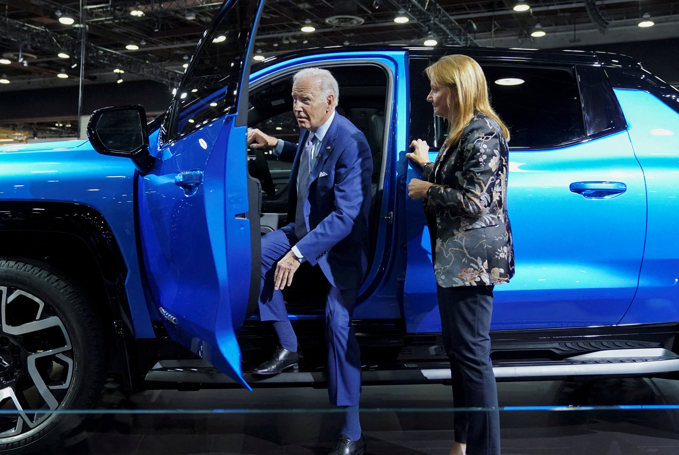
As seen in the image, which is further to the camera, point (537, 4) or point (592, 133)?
point (537, 4)

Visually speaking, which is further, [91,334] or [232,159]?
[91,334]

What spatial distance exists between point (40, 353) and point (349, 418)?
114cm

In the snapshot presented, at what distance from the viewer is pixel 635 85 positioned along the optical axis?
2.59 meters

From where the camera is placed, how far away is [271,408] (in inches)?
122

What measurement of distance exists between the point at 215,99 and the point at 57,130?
1894cm

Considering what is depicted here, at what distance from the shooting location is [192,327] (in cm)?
203

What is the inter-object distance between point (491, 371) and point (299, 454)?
84cm

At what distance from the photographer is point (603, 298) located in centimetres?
244

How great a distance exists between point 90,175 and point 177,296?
0.57 m

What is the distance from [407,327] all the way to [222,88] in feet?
3.66

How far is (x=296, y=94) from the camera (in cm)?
235

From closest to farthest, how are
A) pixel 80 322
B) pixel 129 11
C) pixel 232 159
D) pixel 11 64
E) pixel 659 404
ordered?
pixel 232 159
pixel 80 322
pixel 659 404
pixel 129 11
pixel 11 64

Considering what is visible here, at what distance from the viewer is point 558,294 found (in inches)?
94.8

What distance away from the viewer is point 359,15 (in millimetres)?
12003

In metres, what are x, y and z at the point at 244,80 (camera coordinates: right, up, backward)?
(-0.29, 0.44, -1.88)

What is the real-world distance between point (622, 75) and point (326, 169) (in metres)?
1.31

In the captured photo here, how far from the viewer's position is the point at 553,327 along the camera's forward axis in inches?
96.7

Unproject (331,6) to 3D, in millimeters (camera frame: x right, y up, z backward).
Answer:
(-139, 4037, -11448)

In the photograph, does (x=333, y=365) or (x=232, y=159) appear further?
(x=333, y=365)

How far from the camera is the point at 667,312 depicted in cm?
250

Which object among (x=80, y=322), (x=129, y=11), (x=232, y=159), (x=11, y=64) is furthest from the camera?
(x=11, y=64)

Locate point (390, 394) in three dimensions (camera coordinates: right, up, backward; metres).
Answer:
(0.26, -0.86, -3.27)
